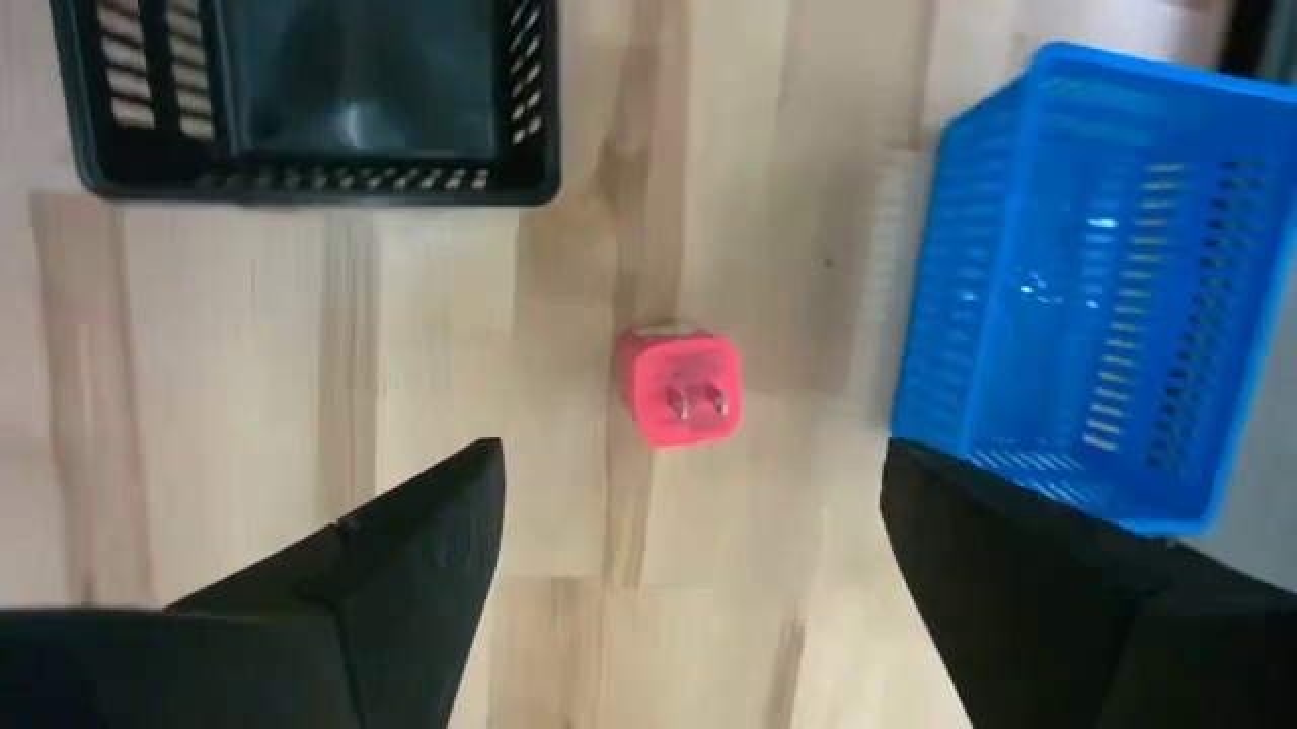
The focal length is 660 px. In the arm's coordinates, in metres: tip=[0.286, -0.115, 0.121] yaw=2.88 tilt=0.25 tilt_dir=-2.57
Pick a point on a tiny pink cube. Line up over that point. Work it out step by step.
Tiny pink cube: at (679, 385)
Spot straight below the gripper: (617, 357)
Offset right in the image ≈ 0.017 m
Offset up in the image ≈ -0.007 m
Image right, in the arm's axes = (cos(yaw), sin(yaw)) = (cos(2.88), sin(2.88)) = (-0.966, 0.259)
Image up, in the arm's axes = (-sin(yaw), cos(yaw)) = (-0.259, -0.966)
Move = offset right × image right + offset up × image up = 0.017 × (-0.966, 0.259) + (-0.007) × (-0.259, -0.966) = (-0.015, 0.011) m
Goal = tip + move = (0.286, -0.115) + (-0.015, 0.011) = (0.271, -0.104) m
Length of the move = √((-0.015)² + 0.011²) = 0.019 m
Already lined up (within 0.02 m)? 0.019 < 0.02, so yes
